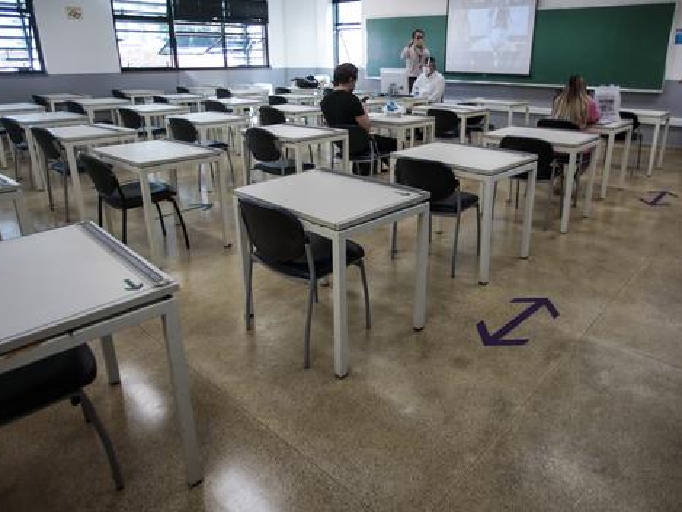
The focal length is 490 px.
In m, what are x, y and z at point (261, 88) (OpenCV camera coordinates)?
(-1.69, -3.52, 9.97)

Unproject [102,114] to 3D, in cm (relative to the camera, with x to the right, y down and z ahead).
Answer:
(-448, -267, 878)

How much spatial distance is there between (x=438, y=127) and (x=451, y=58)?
464 centimetres

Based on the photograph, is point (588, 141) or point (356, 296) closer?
point (356, 296)

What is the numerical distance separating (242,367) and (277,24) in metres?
11.6

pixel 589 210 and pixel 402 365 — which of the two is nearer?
pixel 402 365

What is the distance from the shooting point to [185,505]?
1.58 metres

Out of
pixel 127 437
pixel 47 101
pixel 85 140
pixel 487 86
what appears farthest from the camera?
pixel 487 86

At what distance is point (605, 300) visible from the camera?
301 centimetres

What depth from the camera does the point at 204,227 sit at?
4218mm

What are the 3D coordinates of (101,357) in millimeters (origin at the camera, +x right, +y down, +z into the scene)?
(-1192, 498, 2362)

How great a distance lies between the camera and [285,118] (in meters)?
5.67

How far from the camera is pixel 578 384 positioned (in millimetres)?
2238

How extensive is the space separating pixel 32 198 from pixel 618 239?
557cm

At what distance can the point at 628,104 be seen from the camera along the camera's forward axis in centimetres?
822

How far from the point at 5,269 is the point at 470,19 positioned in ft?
32.0

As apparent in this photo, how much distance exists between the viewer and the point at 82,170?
4834 millimetres

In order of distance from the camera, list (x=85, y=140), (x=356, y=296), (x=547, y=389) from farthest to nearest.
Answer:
(x=85, y=140)
(x=356, y=296)
(x=547, y=389)

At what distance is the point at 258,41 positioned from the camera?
11812mm

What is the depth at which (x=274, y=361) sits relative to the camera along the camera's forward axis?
7.71 feet

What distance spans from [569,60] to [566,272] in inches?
260

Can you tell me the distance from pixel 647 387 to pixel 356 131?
313 cm
